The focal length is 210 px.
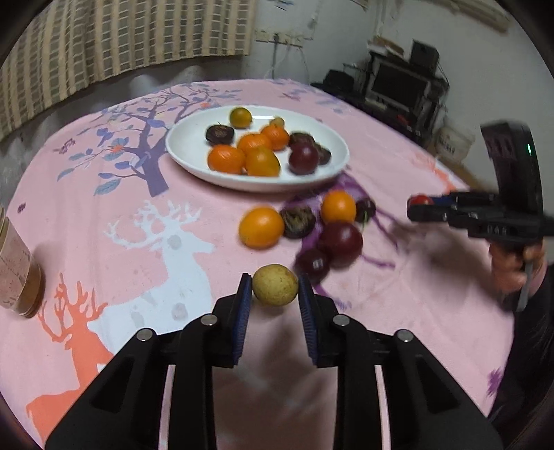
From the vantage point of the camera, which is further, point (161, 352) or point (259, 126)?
point (259, 126)

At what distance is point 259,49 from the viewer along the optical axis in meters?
0.89

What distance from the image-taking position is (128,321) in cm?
12.3

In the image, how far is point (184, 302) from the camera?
144mm

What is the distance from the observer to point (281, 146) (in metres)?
0.29

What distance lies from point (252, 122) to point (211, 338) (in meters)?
0.36

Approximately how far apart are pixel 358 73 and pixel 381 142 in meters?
1.26

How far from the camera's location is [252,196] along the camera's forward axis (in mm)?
225

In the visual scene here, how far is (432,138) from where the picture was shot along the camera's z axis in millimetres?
1105

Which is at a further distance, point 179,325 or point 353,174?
point 353,174

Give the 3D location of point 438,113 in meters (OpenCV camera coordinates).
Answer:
(1.064, -0.742, 0.922)

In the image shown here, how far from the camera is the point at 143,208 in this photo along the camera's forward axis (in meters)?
0.20

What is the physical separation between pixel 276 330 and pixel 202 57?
1.18m

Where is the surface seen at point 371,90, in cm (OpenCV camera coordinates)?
(74.5, -104.8, 125.6)

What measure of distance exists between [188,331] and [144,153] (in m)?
0.30

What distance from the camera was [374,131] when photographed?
0.42 metres

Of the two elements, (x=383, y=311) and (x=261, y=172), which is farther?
(x=261, y=172)

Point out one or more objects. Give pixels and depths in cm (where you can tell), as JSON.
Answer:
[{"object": "white oval plate", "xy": [187, 145], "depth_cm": 27.0}, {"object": "small yellow-green fruit", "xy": [275, 285], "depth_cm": 11.4}, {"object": "counter", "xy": [398, 166], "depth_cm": 33.4}, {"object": "jar", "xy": [17, 273]}]
